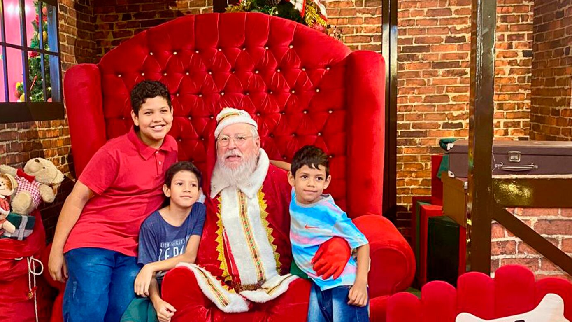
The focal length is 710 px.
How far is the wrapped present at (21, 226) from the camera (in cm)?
347.3
